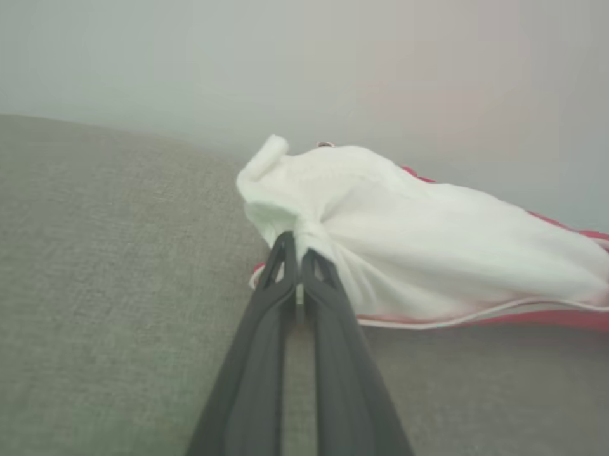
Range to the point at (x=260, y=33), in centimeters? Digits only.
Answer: 38.1
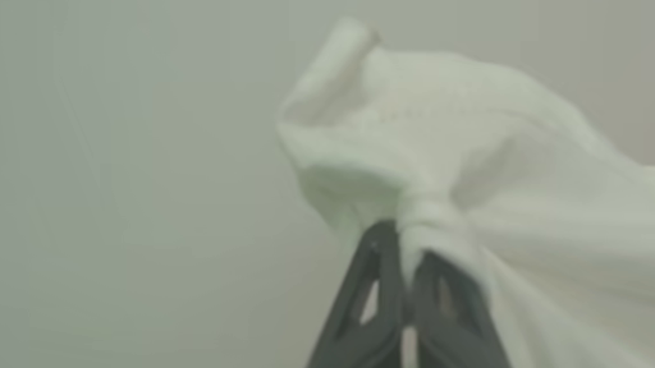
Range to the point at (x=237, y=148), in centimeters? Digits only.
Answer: 30.4
